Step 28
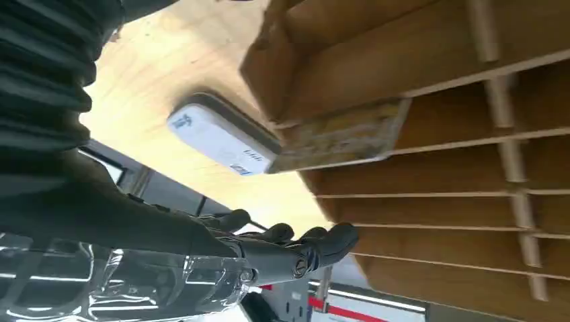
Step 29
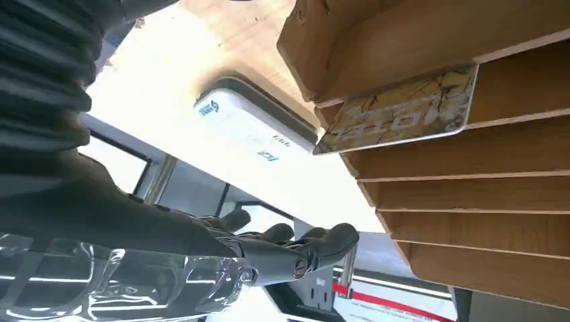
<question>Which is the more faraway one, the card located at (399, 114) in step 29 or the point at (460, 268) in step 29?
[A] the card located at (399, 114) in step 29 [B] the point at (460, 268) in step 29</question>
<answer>B</answer>
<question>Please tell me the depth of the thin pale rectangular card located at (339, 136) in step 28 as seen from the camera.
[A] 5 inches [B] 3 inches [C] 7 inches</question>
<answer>A</answer>
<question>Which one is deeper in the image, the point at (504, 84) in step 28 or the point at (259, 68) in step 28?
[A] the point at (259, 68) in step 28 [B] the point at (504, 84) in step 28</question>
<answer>A</answer>
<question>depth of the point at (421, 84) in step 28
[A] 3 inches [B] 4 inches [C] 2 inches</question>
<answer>B</answer>
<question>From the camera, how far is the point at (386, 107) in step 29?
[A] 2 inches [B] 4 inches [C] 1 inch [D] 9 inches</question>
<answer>B</answer>
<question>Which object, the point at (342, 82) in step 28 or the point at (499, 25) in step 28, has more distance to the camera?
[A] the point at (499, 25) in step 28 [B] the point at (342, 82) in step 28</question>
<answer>B</answer>
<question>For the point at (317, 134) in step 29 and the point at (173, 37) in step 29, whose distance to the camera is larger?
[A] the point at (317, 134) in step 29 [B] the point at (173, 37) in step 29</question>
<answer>A</answer>
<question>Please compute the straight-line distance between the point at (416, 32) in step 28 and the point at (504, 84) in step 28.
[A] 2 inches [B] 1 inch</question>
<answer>A</answer>
